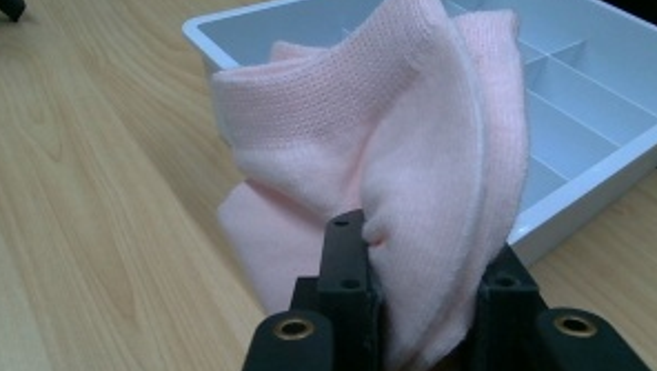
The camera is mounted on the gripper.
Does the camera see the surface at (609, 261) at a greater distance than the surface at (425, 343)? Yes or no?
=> yes
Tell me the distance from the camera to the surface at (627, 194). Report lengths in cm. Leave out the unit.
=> 33.4
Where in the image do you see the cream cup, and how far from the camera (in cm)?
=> not found
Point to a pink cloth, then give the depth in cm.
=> (398, 158), 8.9 cm
